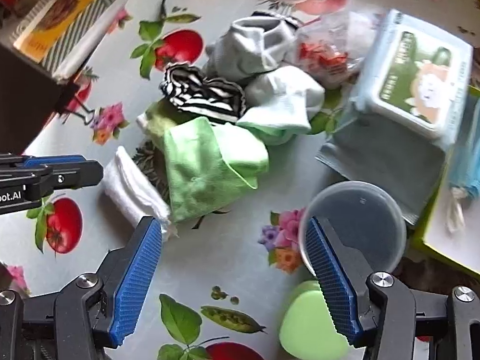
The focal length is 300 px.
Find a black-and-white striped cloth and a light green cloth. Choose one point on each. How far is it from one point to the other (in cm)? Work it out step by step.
Black-and-white striped cloth: at (217, 98), depth ≈ 27.7 cm
Light green cloth: at (214, 163), depth ≈ 22.1 cm
Gap in the image plane ≈ 5.8 cm
Depth gap = 27.7 - 22.1 = 5.6 cm
Straight-line distance = √(gap in the image plane² + depth gap²) = √(5.8² + 5.6²) = 8.1 cm
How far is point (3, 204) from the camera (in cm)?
11.3
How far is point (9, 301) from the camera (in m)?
0.056
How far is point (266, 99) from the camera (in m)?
0.258
